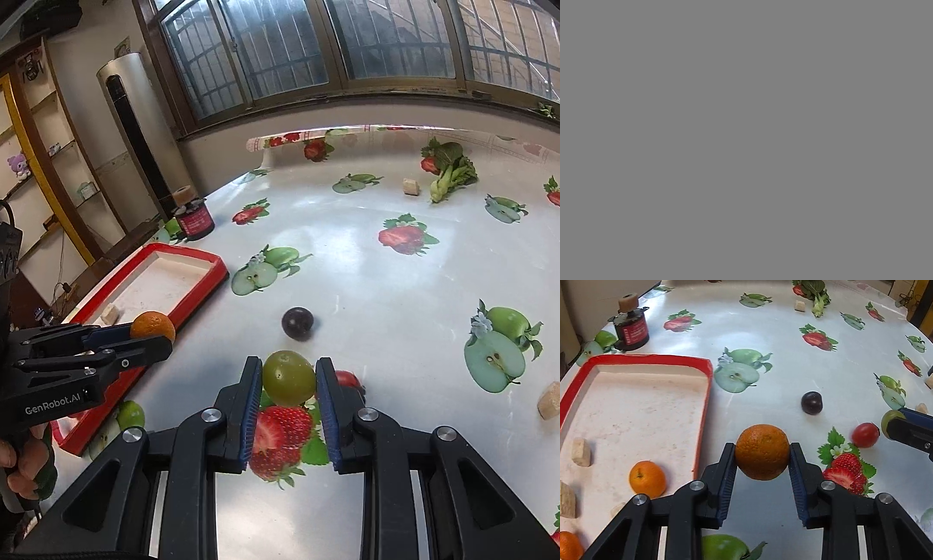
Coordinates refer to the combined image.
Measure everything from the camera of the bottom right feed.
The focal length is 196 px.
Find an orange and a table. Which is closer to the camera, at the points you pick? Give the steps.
Orange: pixel (762, 452), depth ~ 10.5 cm
Table: pixel (803, 368), depth ~ 29.1 cm
Depths: 10.5 < 29.1
Answer: orange
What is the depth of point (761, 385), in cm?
25.7
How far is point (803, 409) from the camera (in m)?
0.240
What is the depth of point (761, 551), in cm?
13.3
